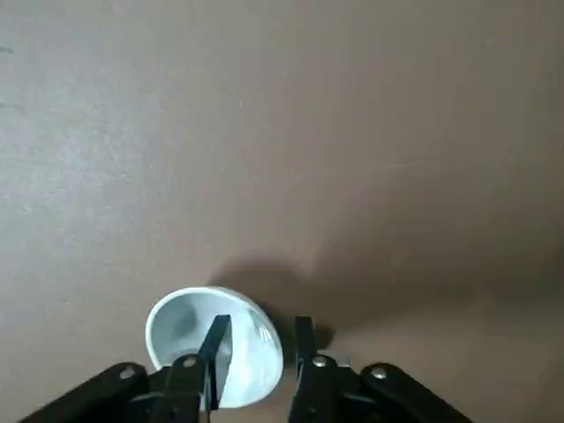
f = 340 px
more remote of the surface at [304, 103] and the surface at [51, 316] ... the surface at [51, 316]
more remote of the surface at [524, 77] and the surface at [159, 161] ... the surface at [159, 161]
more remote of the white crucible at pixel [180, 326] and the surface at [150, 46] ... the white crucible at pixel [180, 326]
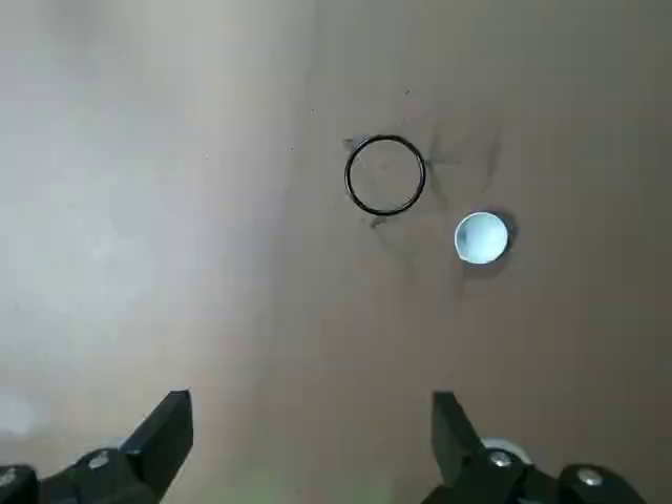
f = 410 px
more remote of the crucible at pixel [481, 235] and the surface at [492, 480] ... the crucible at pixel [481, 235]
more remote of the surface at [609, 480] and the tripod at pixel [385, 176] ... the tripod at pixel [385, 176]
